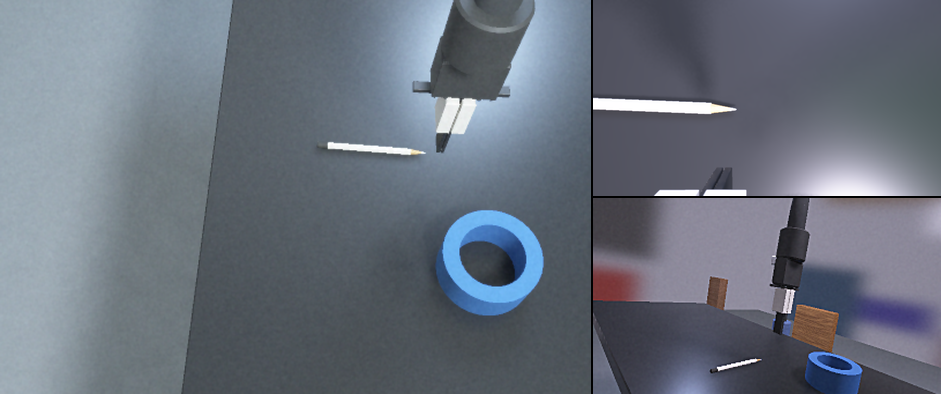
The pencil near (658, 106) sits 0.239m from the camera.
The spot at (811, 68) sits 0.241m from the camera.
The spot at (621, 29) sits 0.244m from the camera.
